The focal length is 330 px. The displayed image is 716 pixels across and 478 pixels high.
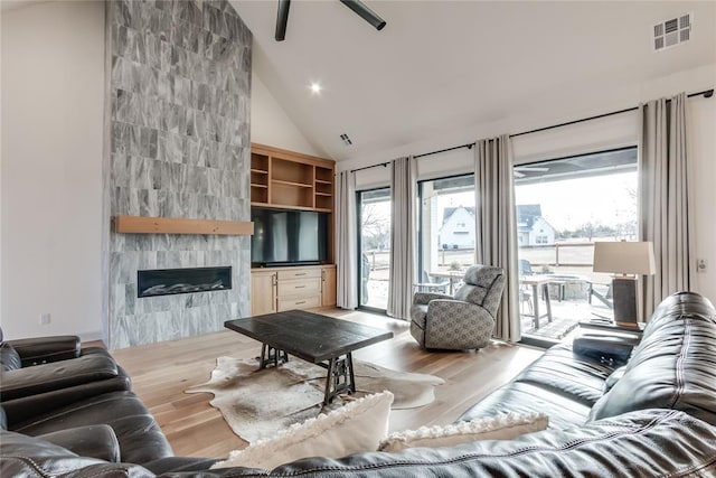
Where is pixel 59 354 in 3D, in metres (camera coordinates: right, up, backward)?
(-1.90, -0.73, -2.13)

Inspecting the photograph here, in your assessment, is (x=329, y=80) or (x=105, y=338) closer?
(x=105, y=338)

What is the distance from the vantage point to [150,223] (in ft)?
13.5

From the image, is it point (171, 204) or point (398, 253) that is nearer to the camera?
point (171, 204)

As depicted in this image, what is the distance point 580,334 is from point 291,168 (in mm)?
5162

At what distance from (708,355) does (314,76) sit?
5.16m

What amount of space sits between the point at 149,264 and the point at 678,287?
221 inches

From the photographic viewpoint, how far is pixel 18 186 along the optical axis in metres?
3.87

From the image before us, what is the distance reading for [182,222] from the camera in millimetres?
4363

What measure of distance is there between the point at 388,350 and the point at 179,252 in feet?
9.87

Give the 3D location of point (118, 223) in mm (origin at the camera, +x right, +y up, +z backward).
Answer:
(-2808, 183, -3910)

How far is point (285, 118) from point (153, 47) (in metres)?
2.22

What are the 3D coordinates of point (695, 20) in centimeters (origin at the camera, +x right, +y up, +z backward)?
(273, 176, -270)

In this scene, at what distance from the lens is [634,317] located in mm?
2836

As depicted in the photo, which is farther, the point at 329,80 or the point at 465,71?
the point at 329,80

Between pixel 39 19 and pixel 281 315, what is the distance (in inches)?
181

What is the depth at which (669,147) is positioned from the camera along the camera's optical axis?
9.93 feet

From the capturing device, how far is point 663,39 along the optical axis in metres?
2.86

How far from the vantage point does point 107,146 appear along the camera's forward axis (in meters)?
4.05

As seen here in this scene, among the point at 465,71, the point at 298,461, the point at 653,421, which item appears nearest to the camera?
the point at 298,461

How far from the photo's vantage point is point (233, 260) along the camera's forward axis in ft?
16.2

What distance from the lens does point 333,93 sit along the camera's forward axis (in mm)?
5074

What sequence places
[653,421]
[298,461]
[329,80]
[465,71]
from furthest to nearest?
[329,80]
[465,71]
[653,421]
[298,461]
